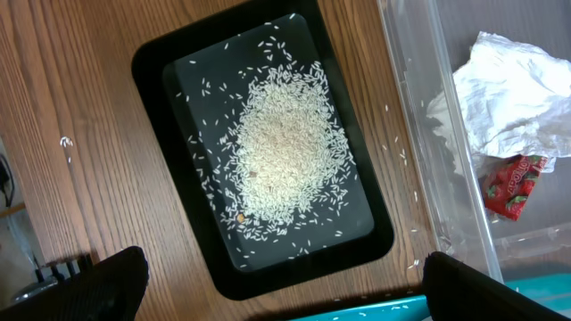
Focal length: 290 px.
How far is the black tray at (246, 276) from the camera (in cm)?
29.5
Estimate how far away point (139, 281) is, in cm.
9.2
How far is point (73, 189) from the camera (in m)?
0.335
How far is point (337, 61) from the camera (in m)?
0.300
